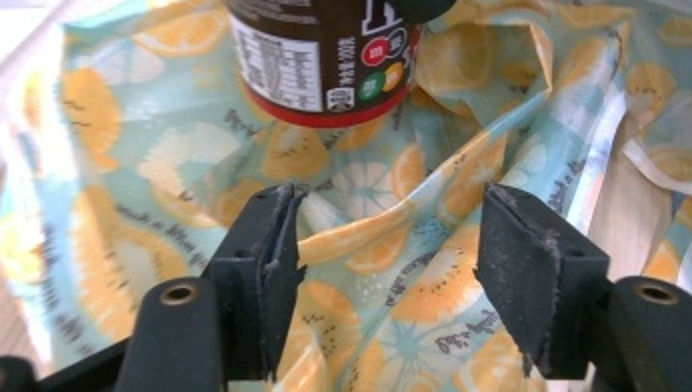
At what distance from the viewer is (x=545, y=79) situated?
179mm

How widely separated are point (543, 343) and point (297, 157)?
0.521 ft

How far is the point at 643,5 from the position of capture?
0.17 metres

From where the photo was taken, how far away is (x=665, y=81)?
7.70 inches

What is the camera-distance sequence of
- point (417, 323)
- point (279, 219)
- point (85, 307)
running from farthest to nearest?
point (417, 323) → point (85, 307) → point (279, 219)

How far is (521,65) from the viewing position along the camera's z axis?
0.19m

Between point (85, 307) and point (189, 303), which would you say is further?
point (85, 307)

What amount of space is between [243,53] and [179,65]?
4.7 cm

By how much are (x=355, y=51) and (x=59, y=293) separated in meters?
0.10

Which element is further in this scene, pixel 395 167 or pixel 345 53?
pixel 395 167

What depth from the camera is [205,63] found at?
177 mm

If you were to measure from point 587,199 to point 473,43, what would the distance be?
0.09m

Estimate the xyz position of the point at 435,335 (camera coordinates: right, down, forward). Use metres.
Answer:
(0.030, 0.047, 0.146)

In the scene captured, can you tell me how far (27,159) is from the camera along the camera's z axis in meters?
0.13

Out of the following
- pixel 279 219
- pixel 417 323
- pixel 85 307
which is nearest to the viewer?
pixel 279 219

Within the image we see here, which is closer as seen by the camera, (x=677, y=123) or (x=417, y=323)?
(x=417, y=323)

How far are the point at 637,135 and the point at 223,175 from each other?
206mm

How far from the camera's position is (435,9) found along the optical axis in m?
0.11

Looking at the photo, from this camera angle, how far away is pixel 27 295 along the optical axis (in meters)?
0.16

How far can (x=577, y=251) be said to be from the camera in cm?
7.0

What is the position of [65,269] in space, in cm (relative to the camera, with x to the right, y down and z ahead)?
(-7.3, 1.9, 11.4)

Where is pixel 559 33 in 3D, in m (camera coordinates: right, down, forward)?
(0.091, -0.070, 0.182)

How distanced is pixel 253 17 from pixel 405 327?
0.367ft
